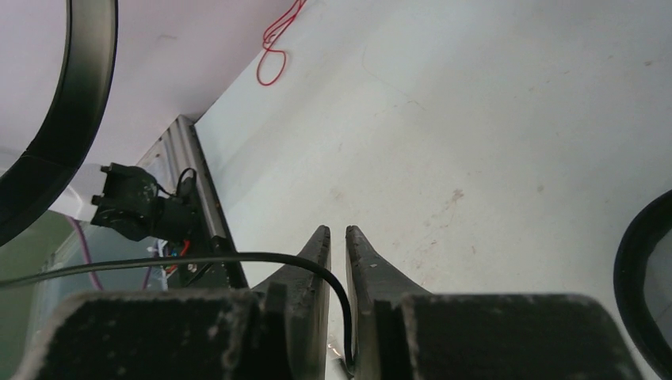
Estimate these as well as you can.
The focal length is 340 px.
Prompt: In gripper-forward terms, how far away is the black headphones at x=36, y=180 from the tips (mm)? Reply in plain English.
Response: Roughly 38 millimetres.

Prompt: Which direction and how far sideways to align the fingertips with the black headphones at x=36, y=180 (mm)? Reply in plain English.
Response: From here, 161 millimetres left.

